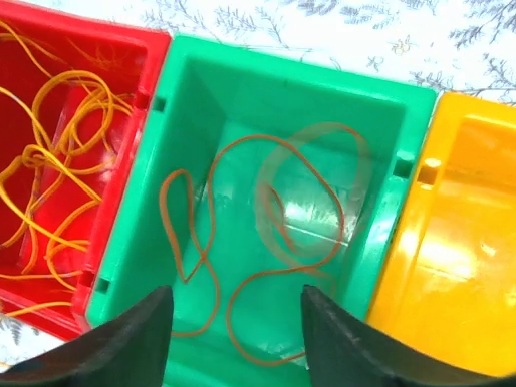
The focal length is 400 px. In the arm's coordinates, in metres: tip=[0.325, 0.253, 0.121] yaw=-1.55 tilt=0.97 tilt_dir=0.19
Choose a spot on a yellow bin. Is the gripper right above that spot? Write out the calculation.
Yellow bin: pixel (468, 291)
Where the gripper would land: (276, 288)
Error right in the image ≈ 0.108 m
Error up in the image ≈ -0.001 m
Image right, in the arm's axes = (cos(yaw), sin(yaw)) = (cos(-1.55), sin(-1.55)) = (0.021, -1.000)
Image up, in the arm's axes = (-sin(yaw), cos(yaw)) = (1.000, 0.021)
Move = error right * image right + error up * image up = 0.108 * (0.021, -1.000) + (-0.001) * (1.000, 0.021) = (0.001, -0.108) m
Target = tip + move = (0.325, 0.253) + (0.001, -0.108) = (0.326, 0.145) m
Length of the move = sqrt(0.001^2 + (-0.108)^2) = 0.108 m
Lined up (within 0.02 m)? 0.108 >= 0.02, so no
